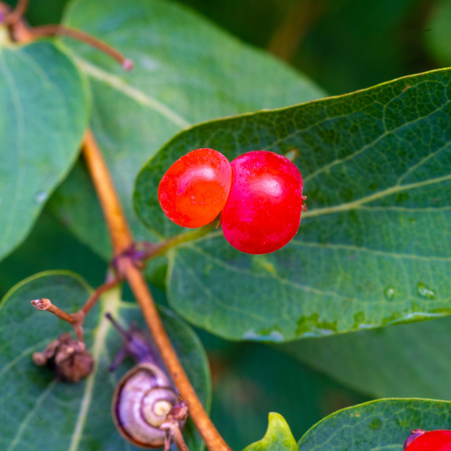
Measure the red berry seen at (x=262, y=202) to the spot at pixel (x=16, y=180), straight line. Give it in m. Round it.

About 0.04 metres.

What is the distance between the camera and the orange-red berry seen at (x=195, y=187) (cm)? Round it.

The orange-red berry seen at (x=195, y=187) sits about 6 centimetres away.

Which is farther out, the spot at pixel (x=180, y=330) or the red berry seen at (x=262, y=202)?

It's the spot at pixel (x=180, y=330).

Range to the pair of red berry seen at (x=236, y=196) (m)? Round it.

It's about 0.06 metres away.

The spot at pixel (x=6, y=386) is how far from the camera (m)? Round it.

Somewhere near 0.08 metres.

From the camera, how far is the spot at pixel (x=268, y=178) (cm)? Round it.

The camera is 6 centimetres from the spot at pixel (x=268, y=178).

